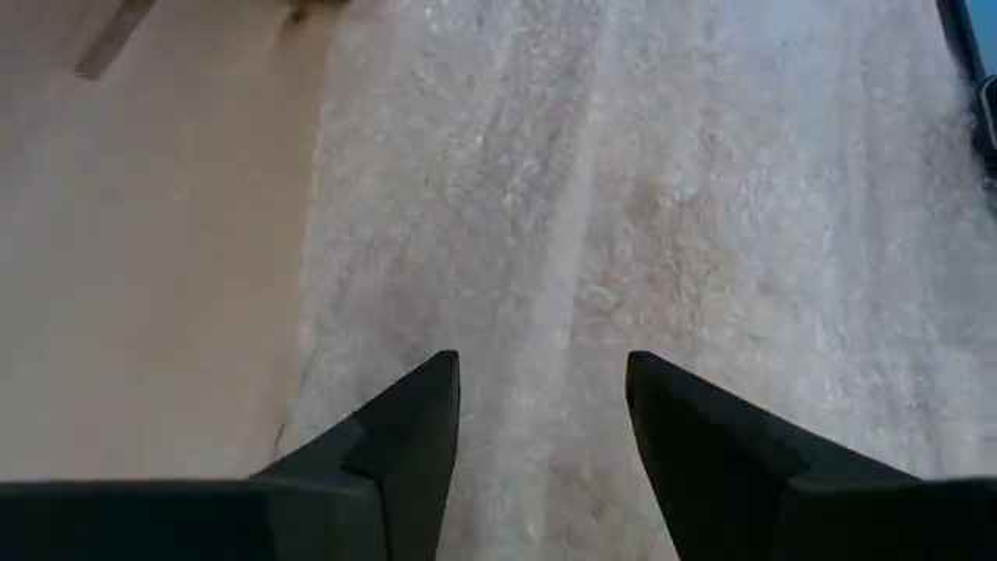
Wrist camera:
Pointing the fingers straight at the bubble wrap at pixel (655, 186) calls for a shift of 5 cm right and 3 cm up.
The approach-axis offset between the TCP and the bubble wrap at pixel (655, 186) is 10 cm.
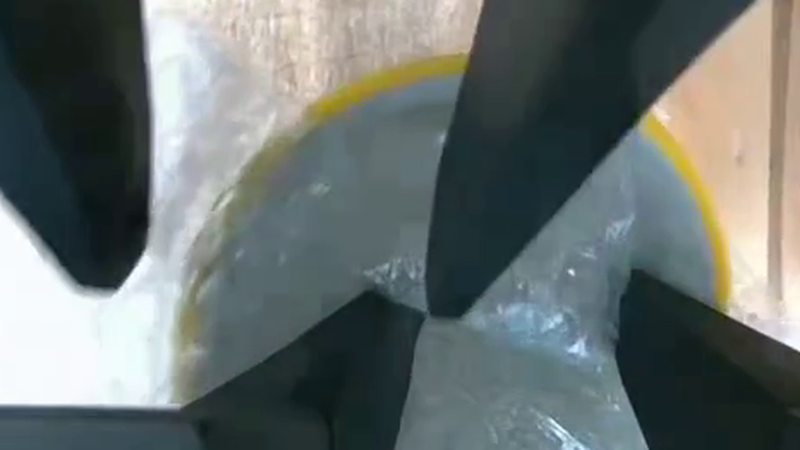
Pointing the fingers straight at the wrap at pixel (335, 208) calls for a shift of 3 cm left and 2 cm up.
